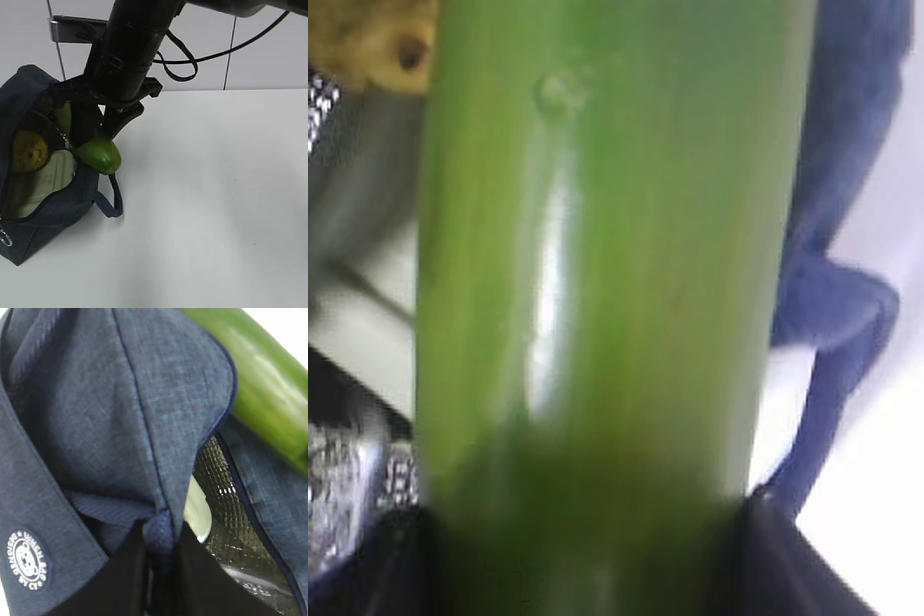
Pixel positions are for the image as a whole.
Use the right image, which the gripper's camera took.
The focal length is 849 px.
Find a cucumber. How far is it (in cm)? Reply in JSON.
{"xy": [595, 347], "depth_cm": 9.6}
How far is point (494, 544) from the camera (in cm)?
10.4
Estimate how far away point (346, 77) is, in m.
0.198
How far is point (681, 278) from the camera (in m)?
0.096
